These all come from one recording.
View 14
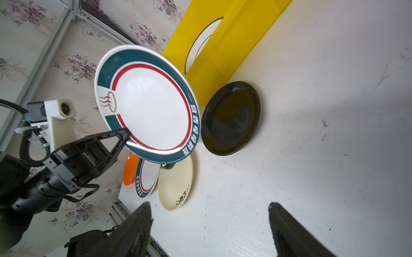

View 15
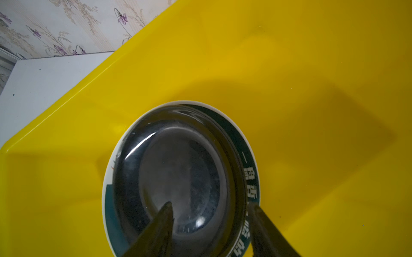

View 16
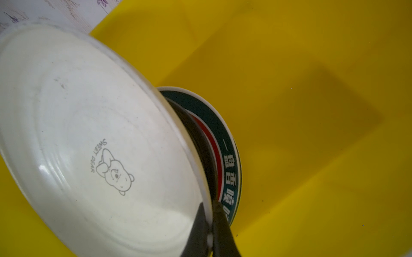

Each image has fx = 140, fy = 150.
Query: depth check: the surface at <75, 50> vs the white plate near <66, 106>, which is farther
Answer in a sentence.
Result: Of the two, the surface at <75, 50> and the white plate near <66, 106>, the farther is the white plate near <66, 106>.
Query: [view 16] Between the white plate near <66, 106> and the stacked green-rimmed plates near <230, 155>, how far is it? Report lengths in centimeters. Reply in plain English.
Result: Straight-line distance, the stacked green-rimmed plates near <230, 155> to the white plate near <66, 106>: 14.6 centimeters.
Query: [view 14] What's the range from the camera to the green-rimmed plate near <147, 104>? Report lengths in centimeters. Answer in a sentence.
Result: The estimated depth of the green-rimmed plate near <147, 104> from the camera is 22.9 centimeters.
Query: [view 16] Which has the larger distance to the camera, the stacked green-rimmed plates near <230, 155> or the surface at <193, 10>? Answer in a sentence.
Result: Of the stacked green-rimmed plates near <230, 155> and the surface at <193, 10>, the one with the larger depth is the surface at <193, 10>.
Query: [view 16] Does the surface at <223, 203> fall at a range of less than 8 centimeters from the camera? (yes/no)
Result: no
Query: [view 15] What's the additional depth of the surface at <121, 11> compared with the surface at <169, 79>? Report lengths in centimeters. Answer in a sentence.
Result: The depth of the surface at <121, 11> exceeds that of the surface at <169, 79> by 6.3 centimeters.
